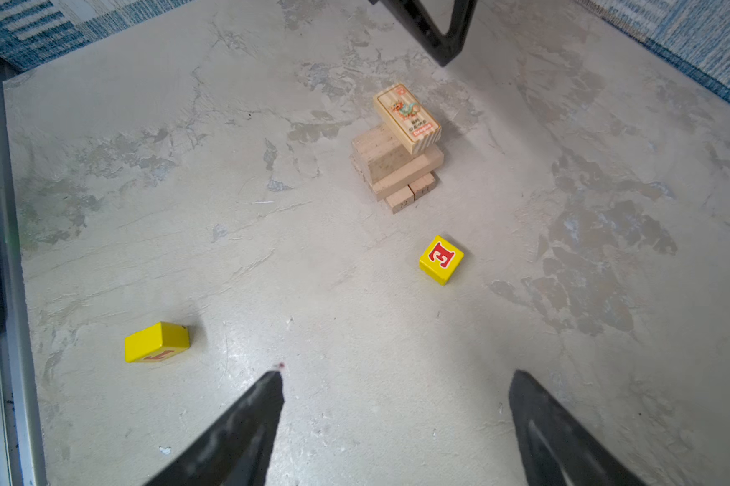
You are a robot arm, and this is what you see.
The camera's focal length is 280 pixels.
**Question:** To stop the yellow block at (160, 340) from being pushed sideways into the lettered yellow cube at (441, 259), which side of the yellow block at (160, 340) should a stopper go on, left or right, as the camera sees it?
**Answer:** right

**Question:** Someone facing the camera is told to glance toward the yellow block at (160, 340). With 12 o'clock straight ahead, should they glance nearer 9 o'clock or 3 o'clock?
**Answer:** 3 o'clock

